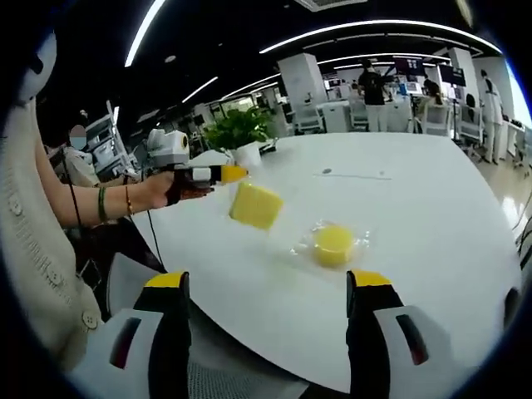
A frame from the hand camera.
[request] Looking at the picture, what's the actual width of the large yellow silicone block at pixel x=258, y=205?
A: 8.5 centimeters
B: 4.2 centimeters
[reply] A
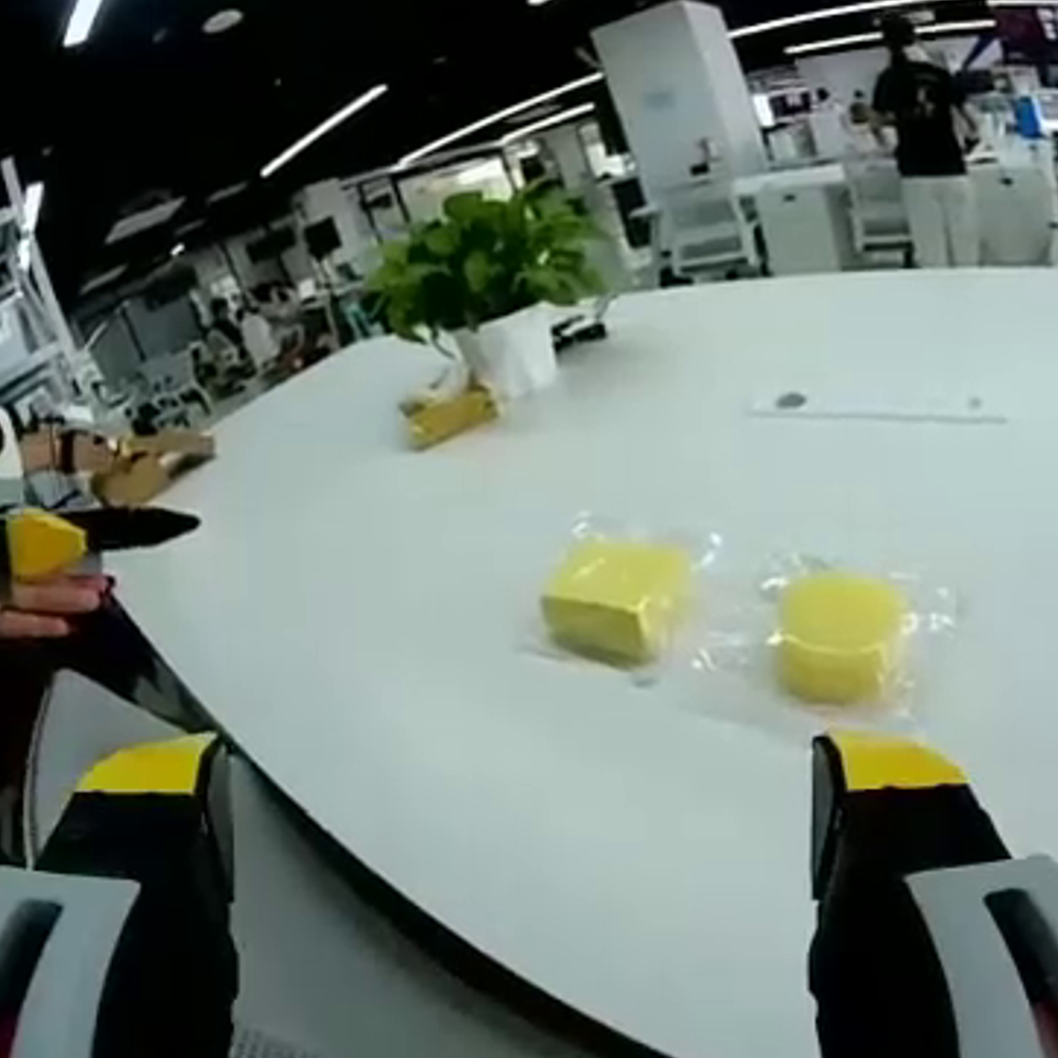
[request] Looking at the picture, what's the actual width of the small yellow box at pixel x=615, y=600?
A: 9.5 centimeters
B: 4.3 centimeters
[reply] A
